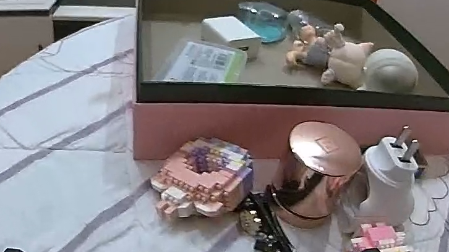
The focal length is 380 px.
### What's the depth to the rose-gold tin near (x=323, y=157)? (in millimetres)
204 mm

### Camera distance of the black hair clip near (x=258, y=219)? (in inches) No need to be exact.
8 in

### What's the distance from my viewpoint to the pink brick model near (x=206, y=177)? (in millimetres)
214 mm

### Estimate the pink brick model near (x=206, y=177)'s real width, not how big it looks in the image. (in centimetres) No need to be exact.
6 cm

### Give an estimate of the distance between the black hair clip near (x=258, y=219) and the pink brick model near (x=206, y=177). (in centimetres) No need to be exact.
4 cm

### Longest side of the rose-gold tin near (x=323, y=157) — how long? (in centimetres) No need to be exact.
7 cm

